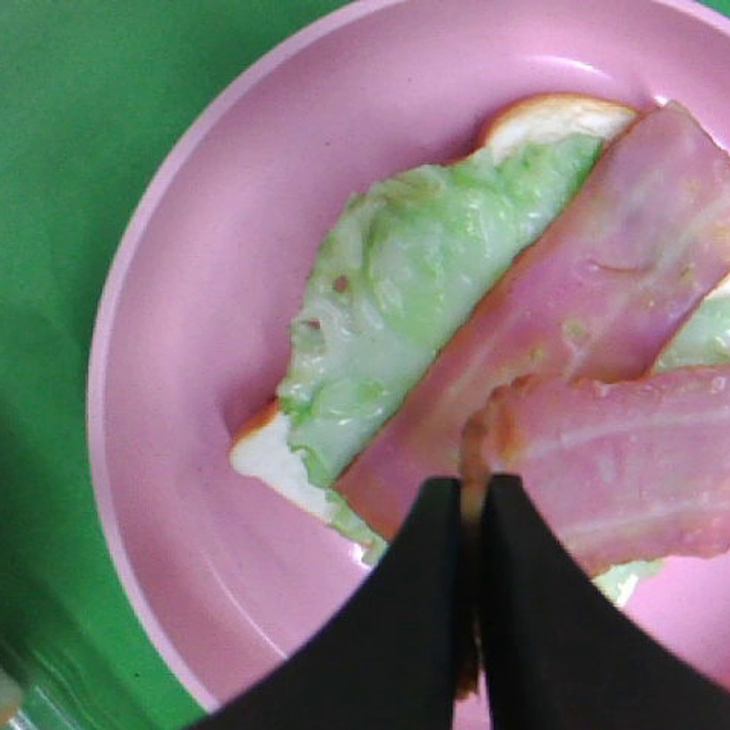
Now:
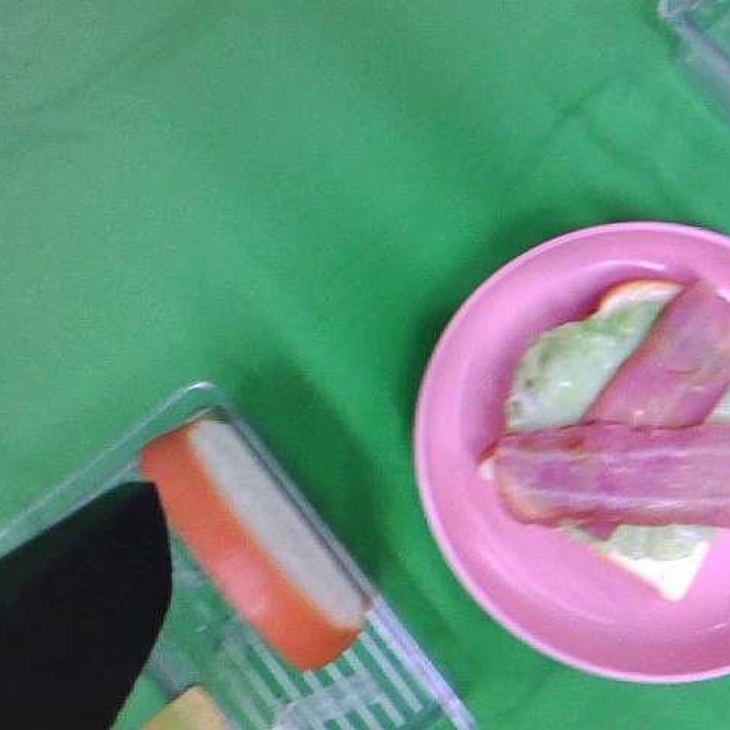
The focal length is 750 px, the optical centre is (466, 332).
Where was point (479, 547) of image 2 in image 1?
[232, 598]
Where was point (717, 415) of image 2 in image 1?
[678, 350]
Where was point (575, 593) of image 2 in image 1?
hidden
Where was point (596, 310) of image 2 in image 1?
[478, 145]
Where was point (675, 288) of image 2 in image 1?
[625, 114]
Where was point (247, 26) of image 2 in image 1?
out of view
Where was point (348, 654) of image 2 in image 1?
out of view
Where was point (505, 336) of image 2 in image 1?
[296, 191]
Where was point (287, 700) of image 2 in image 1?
out of view
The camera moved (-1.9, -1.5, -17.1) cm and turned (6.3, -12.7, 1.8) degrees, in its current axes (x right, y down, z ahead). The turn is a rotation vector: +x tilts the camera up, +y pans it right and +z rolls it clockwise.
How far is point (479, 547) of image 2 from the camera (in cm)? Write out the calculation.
In image 1: (232, 598)
Lens distortion: small
Corrected for the turn = (232, 598) rotated by (-6.3, 12.7, -1.8) degrees = (409, 686)
Shift in y = 686 − 547 = 139 px
Pixels from centre = 686 − 332 = 354 px
Depth = (focal length × move down − pixels from centre × move ahead) ÷ shift = (750 × (-1.5) − 354 × (-17.1)) ÷ 139 = (-1125 − (-6053.4)) ÷ 139 = 4928.4 ÷ 139 = 35.5 cm
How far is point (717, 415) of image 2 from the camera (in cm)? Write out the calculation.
In image 1: (678, 350)
Lens distortion: small
Corrected for the turn = (678, 350) rotated by (-6.3, 12.7, -1.8) degrees = (878, 429)
Shift in x = 878 − 717 = 161 px
Pixels from centre = 878 − 466 = 412 px
Depth = (focal length × move right − pixels from centre × move ahead) ÷ shift = (750 × (-1.9) − 412 × (-17.1)) ÷ 161 = (-1425 − (-7045.2)) ÷ 161 = 5620.2 ÷ 161 = 34.9 cm
